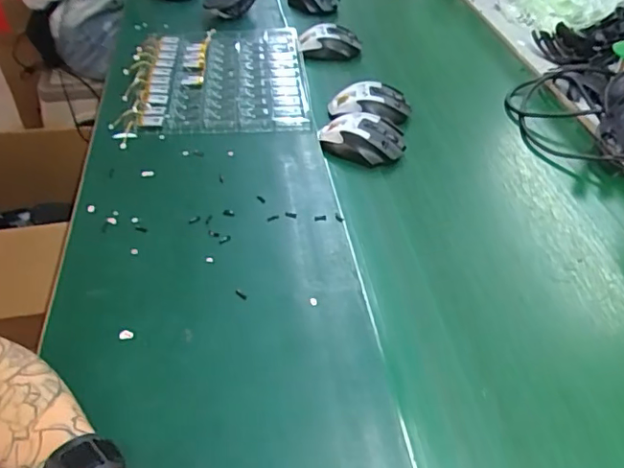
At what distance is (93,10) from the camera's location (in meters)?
1.258

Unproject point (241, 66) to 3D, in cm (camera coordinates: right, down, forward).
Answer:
(-11.4, -26.9, 86.4)

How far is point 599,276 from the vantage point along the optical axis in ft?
1.885

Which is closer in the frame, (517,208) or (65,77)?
(517,208)

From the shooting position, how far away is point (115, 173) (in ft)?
2.140

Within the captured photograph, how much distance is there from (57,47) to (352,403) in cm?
125.1

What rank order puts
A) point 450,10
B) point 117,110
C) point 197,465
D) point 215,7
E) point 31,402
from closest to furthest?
1. point 31,402
2. point 197,465
3. point 117,110
4. point 215,7
5. point 450,10

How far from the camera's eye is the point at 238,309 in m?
0.513

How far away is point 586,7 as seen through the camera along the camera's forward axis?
95.6 centimetres

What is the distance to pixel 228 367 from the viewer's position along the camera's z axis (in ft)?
1.553

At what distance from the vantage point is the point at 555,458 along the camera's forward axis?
0.421 m

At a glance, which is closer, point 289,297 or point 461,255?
point 289,297

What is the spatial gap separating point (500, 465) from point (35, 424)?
342 millimetres

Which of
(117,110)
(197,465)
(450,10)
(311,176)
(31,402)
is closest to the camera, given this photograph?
(31,402)

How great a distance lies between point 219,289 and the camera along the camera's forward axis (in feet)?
1.730

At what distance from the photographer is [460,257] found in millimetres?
591

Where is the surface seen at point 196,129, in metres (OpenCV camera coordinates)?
(-0.156, -0.141, 0.730)

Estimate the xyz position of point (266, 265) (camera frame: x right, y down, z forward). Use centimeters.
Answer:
(-4.6, 3.2, 55.3)

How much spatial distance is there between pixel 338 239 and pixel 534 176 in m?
0.292

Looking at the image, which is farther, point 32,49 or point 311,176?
point 32,49

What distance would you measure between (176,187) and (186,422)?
297 millimetres

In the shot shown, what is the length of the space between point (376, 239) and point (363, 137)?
0.147 m

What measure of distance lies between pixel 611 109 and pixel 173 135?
1.958ft
